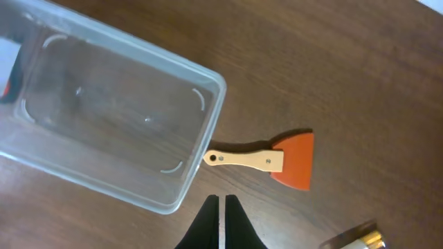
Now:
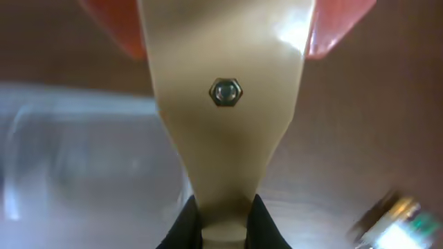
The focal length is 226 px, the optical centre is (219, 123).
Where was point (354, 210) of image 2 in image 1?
[330, 227]
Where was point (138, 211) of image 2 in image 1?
[136, 165]
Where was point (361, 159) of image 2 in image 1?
[352, 184]
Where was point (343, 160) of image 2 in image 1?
[336, 180]
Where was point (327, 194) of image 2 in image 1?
[311, 205]
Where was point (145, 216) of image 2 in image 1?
[141, 170]
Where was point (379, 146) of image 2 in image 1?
[372, 178]
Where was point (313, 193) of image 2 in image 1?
[300, 200]
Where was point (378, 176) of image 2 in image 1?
[362, 204]
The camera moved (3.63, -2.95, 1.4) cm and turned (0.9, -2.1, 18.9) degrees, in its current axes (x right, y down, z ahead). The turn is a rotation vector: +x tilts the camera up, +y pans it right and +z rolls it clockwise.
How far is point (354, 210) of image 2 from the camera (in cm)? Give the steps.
Same point in image 1: (330, 227)
Lens distortion: small
Without the rotation = (330, 227) rotated by (-0.9, 2.1, -18.9) degrees = (370, 189)
Disparity in y = 189 - 210 = -21 px
Pixels from centre = 189 - 123 = 66 px
Depth = (focal length * move down - pixels from centre * move ahead) / disparity = (226 * (-2.95) - 66 * 1.4) / (-21) = (-666.7 - 92.4) / (-21) = -759.1 / (-21) = 36.1 cm
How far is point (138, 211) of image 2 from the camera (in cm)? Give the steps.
Same point in image 1: (136, 165)
Lens distortion: small
Without the rotation = (136, 165) rotated by (-0.9, 2.1, -18.9) degrees = (163, 191)
Disparity in x = 163 - 138 = 25 px
Pixels from centre = 163 - 219 = -56 px
Depth = (focal length * move right - pixels from centre * move ahead) / disparity = (226 * 3.63 - (-56) * 1.4) / 25 = (820.38 - (-78.4)) / 25 = 898.78 / 25 = 36.0 cm
